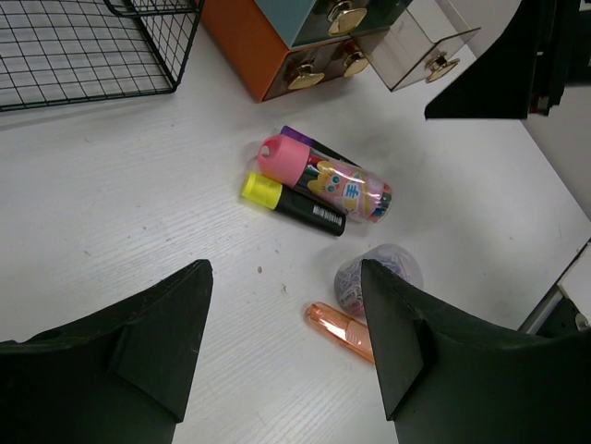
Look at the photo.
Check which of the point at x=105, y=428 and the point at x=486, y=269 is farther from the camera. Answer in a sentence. The point at x=486, y=269 is the more distant one.
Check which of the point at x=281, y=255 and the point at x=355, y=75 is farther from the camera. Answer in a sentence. The point at x=355, y=75 is the more distant one.
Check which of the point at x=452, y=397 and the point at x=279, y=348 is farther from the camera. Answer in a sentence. The point at x=279, y=348 is the more distant one.
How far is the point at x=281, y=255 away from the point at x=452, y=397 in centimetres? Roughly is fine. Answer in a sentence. I'd say 27 centimeters.
